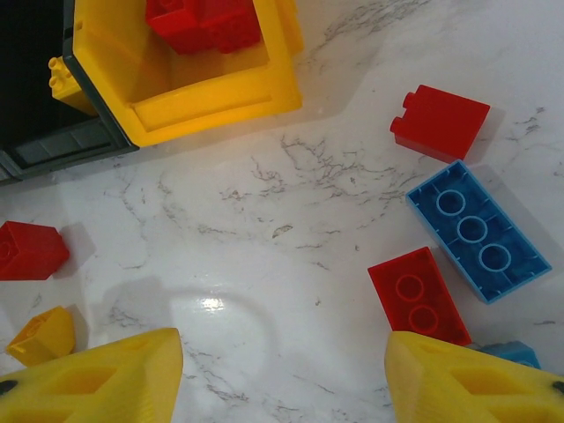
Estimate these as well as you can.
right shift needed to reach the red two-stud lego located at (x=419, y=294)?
Yes

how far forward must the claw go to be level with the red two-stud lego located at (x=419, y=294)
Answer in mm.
Approximately 68 mm

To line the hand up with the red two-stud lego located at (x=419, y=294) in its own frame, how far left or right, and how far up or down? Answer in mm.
65 mm right and 34 mm down

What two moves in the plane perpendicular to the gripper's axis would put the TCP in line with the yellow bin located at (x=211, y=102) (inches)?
1.8 in left and 1.8 in up

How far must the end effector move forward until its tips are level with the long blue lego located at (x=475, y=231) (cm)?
Approximately 8.0 cm

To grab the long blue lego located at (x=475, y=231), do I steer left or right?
Right

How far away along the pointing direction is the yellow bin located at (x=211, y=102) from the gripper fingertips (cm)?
Approximately 15.1 cm

